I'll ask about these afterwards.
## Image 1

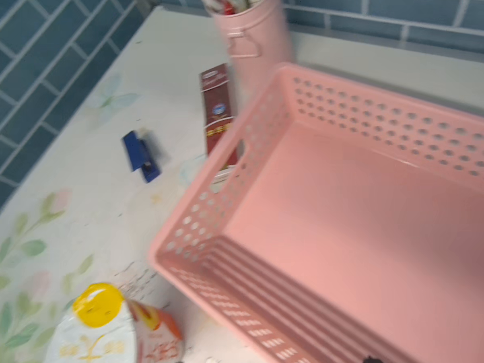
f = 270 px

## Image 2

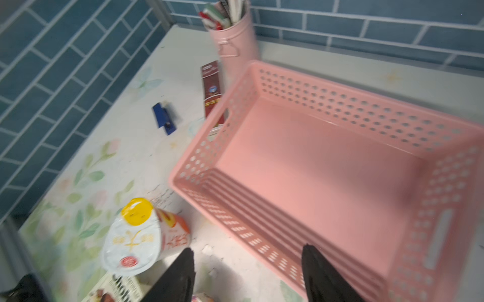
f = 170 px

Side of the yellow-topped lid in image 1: left.
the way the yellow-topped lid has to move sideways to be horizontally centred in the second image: right.
